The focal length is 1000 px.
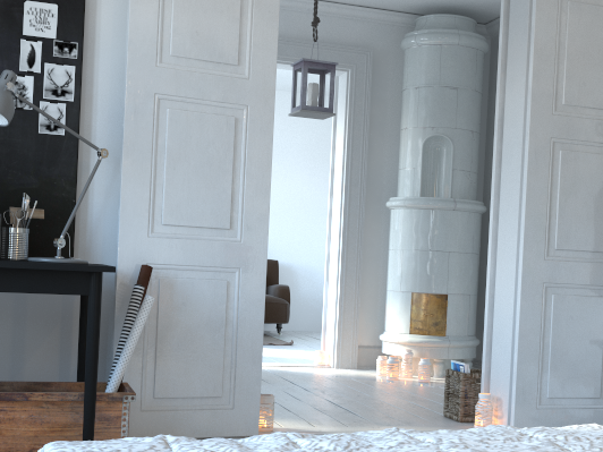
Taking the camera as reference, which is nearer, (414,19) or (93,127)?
(93,127)

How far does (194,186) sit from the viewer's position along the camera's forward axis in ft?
14.4

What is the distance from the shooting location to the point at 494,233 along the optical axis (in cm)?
520

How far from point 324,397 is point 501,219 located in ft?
5.56

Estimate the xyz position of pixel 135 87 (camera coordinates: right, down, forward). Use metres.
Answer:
(-0.69, -0.57, 4.30)

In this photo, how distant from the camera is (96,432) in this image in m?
3.80

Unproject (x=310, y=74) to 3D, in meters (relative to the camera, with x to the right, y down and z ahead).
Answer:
(0.06, -0.91, 6.09)

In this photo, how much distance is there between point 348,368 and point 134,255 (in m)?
3.81

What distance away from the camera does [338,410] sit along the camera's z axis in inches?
218

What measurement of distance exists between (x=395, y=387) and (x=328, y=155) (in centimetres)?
569

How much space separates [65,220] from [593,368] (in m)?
2.64

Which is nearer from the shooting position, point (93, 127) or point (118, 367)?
point (118, 367)

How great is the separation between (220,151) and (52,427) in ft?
4.56

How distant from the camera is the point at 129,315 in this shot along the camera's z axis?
13.5 ft

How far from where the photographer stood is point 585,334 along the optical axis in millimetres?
4930

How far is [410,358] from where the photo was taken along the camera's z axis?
24.0 ft

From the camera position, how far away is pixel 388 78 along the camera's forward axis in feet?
26.3

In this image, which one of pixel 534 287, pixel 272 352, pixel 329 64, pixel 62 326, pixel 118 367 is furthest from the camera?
pixel 272 352

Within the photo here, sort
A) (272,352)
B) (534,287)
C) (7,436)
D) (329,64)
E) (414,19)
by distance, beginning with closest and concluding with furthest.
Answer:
(7,436), (534,287), (329,64), (414,19), (272,352)

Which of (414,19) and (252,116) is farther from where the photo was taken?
(414,19)

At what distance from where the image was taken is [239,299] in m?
4.47

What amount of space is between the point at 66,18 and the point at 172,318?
4.37 feet

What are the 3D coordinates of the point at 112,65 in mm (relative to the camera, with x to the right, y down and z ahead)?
(-804, -688, 4450)
